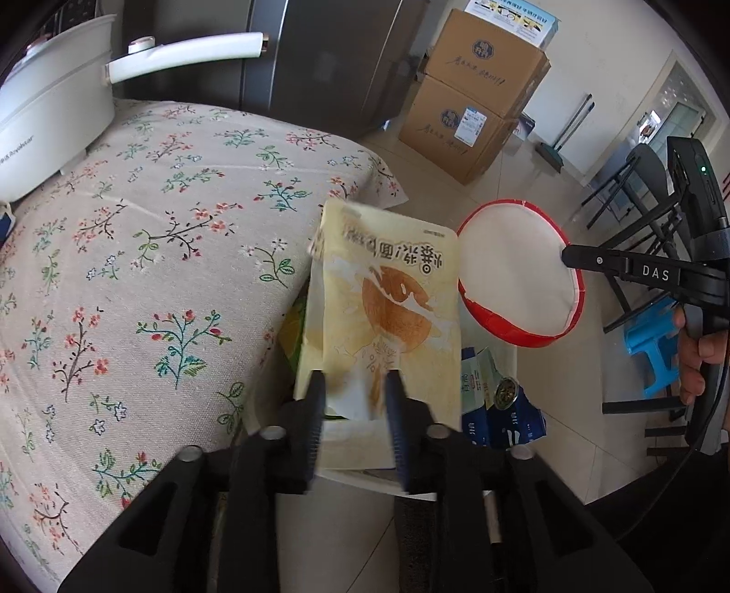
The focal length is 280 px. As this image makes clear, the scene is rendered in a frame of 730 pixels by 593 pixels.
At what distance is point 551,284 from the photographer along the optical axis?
17.7 cm

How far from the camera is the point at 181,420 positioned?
10.8 centimetres

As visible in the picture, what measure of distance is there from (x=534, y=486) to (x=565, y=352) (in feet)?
2.760

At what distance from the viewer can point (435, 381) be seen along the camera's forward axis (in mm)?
142

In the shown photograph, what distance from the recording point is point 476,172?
0.907 meters

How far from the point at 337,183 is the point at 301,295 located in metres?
0.104

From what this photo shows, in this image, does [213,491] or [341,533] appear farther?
[341,533]

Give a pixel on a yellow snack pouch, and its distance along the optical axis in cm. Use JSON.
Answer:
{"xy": [388, 314], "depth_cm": 14.4}

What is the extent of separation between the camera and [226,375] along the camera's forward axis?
12.6 centimetres

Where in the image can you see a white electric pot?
[50,105]

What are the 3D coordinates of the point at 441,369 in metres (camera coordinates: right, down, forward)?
(0.046, 0.034, 0.144)

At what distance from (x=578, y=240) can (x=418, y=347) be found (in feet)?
5.038

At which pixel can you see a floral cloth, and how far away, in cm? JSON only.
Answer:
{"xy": [150, 255], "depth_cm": 14.3}

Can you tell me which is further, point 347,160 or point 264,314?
point 347,160

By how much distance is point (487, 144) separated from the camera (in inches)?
29.69

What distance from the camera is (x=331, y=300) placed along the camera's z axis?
0.427 ft

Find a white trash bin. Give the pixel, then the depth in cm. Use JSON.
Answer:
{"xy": [365, 475], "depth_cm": 16.3}

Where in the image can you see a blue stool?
(653, 346)

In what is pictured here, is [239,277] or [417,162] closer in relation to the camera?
[239,277]

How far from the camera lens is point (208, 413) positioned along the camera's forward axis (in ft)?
0.376

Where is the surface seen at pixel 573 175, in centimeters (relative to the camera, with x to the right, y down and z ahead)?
(194.9, -119.1, 173.9)

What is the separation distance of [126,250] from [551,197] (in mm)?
1820
